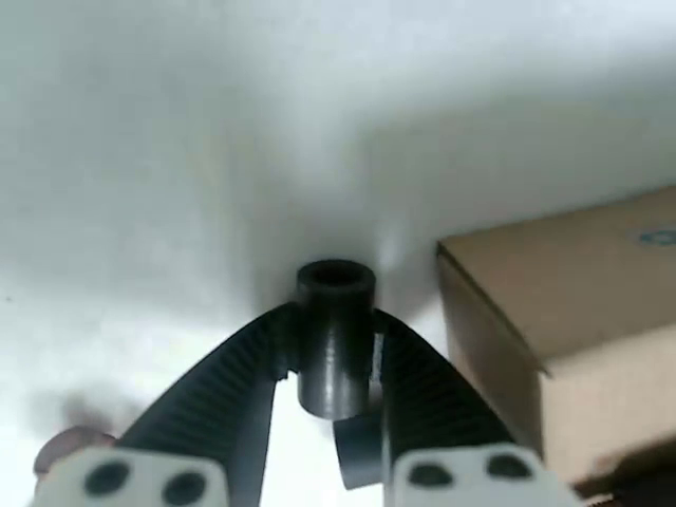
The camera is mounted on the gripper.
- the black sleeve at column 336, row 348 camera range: 11.9 centimeters.
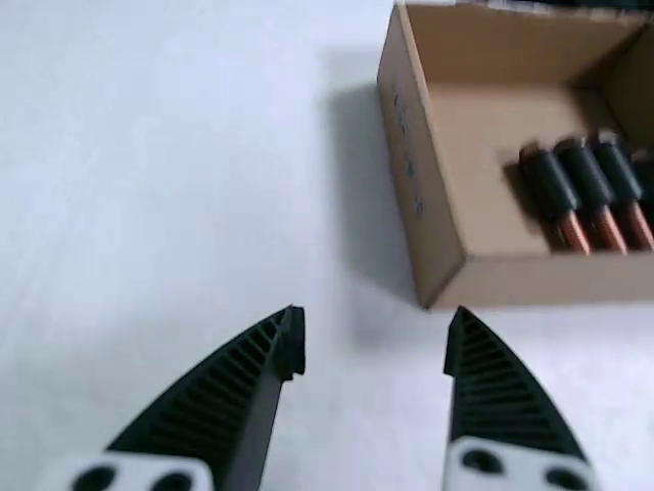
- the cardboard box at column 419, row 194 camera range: 19.5 centimeters.
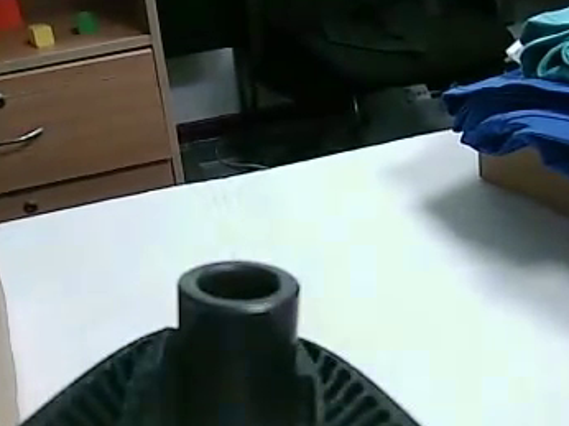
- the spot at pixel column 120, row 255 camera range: 38.7 centimeters.
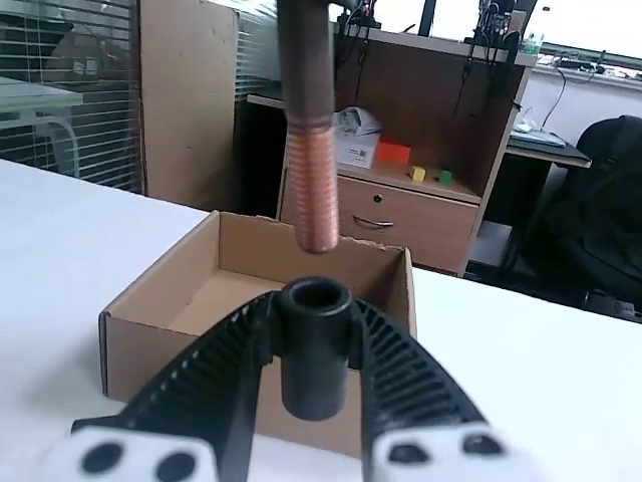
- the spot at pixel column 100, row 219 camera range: 40.3 centimeters.
